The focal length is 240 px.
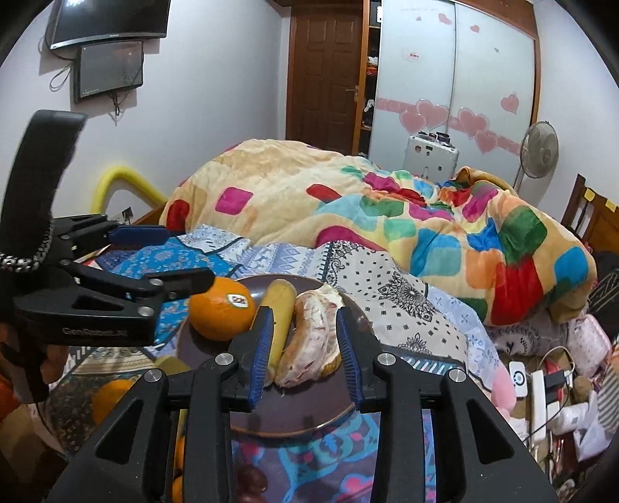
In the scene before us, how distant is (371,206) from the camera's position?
609 mm

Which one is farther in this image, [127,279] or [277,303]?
[277,303]

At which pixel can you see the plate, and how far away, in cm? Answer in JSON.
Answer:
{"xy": [294, 410], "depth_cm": 16.8}

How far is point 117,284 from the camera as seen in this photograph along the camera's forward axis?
9.2 cm

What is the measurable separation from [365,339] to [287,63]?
2938 mm

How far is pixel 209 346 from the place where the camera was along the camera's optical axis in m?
0.218

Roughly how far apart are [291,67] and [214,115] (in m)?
1.272

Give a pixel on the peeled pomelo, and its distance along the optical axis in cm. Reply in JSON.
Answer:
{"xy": [313, 344], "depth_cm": 18.6}

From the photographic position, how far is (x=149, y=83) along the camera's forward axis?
2.908 feet

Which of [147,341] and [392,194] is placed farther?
[392,194]

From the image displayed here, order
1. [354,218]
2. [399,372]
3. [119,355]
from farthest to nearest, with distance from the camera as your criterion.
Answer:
1. [354,218]
2. [119,355]
3. [399,372]

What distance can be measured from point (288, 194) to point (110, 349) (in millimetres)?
500

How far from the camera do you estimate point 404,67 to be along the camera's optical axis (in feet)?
4.291

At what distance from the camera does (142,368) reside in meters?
0.189

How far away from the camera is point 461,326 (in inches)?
14.68

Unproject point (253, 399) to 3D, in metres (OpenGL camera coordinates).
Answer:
(-0.016, -0.046, -0.066)

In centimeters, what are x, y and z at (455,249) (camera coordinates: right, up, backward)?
(34.2, 1.6, -45.7)

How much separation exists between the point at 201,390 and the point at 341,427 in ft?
0.525

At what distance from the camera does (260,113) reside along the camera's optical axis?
210.2cm
